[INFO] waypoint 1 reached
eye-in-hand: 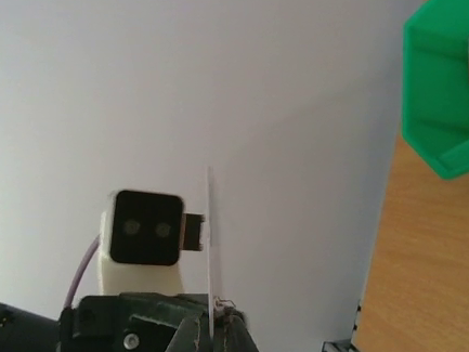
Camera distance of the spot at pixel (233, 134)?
~0.652 metres.
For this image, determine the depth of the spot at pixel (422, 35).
~0.487 metres.
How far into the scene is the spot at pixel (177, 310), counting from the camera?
~0.168 metres.
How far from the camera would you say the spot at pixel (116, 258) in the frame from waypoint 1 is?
~0.224 metres.
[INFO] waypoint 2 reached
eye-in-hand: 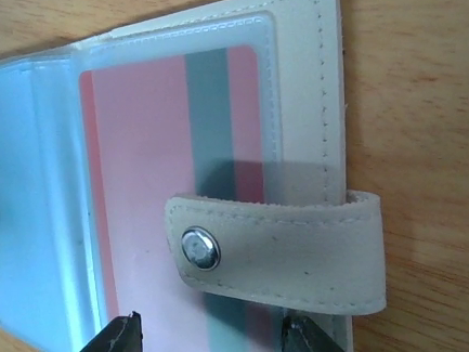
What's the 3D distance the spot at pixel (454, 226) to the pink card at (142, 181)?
~0.068 metres.
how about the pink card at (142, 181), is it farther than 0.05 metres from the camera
Yes.
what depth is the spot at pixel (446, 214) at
~0.079 metres.
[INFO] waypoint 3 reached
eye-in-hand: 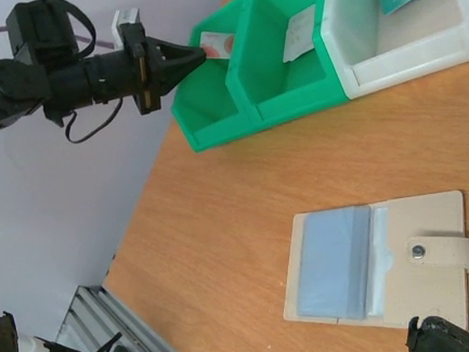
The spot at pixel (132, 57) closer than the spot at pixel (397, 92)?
No.
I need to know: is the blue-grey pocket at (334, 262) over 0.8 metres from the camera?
No.
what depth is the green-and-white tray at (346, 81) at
~0.403 metres.
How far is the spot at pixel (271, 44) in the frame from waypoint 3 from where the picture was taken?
~0.528 metres.
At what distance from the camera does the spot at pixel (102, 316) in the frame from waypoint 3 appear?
~0.650 metres.
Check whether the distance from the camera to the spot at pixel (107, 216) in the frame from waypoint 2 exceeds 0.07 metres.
Yes.
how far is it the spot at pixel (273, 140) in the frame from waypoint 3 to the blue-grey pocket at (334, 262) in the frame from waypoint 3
~0.187 metres.
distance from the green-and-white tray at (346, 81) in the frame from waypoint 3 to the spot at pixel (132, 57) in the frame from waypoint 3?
~0.246 metres.
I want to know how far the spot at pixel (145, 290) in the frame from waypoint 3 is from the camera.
~0.594 metres.
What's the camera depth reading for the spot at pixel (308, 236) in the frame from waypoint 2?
~0.075 metres.
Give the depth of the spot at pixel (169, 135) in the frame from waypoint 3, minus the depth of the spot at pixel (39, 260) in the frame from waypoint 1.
0.126 metres.
